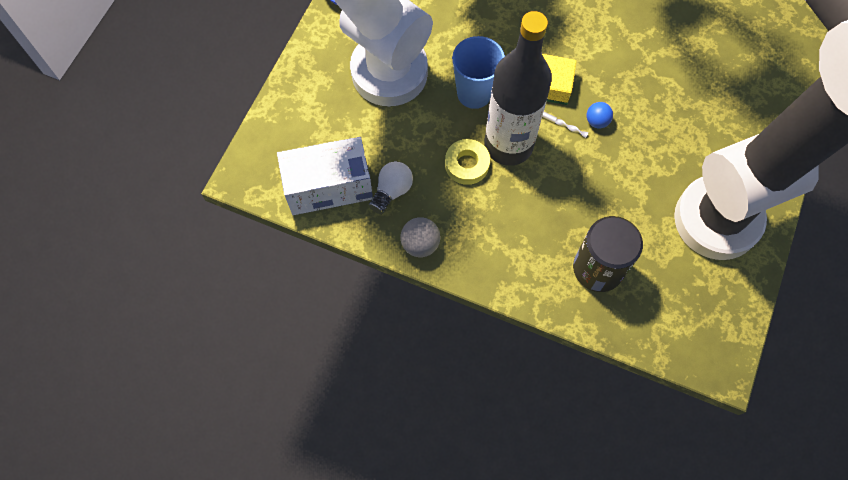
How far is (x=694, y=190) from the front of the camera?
1.150 m

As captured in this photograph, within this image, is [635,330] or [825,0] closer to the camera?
[825,0]

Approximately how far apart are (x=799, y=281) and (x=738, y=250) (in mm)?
1109

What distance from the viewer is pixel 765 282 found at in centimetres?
113.6

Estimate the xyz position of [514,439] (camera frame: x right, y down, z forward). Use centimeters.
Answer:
(22.0, 48.5, 193.4)

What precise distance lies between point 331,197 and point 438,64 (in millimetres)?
296

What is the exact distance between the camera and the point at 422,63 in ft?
4.027

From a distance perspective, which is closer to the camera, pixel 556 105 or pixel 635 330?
pixel 635 330

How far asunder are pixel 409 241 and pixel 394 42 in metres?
0.274

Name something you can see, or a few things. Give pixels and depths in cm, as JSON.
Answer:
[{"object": "ball", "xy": [420, 237], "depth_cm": 110.2}, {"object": "cup", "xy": [476, 65], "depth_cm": 122.4}]

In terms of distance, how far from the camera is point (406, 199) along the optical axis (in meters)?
1.182

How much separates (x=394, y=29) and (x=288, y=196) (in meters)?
0.273

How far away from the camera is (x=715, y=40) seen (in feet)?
4.215

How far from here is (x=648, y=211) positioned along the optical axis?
1.176m

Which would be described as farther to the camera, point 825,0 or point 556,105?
point 556,105

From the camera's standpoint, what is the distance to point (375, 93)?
47.66 inches

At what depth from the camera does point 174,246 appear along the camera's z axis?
2.115 m

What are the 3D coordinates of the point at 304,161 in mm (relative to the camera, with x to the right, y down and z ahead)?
(-169, -111, 1123)
